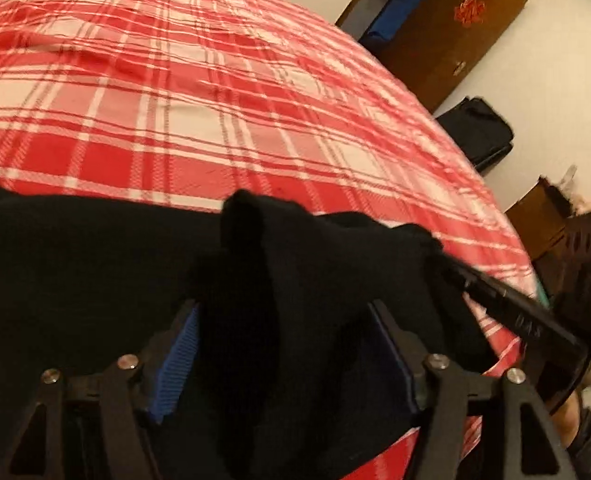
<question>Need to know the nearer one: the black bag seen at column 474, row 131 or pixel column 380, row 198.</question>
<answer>pixel column 380, row 198</answer>
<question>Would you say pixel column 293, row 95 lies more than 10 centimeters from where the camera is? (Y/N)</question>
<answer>Y</answer>
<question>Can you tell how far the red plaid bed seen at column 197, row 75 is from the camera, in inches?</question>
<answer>9.8</answer>
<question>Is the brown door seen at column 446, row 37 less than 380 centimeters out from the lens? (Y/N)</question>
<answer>Y</answer>
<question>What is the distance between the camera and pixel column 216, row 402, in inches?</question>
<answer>4.1</answer>
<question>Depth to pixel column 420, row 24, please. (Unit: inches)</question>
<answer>83.9</answer>
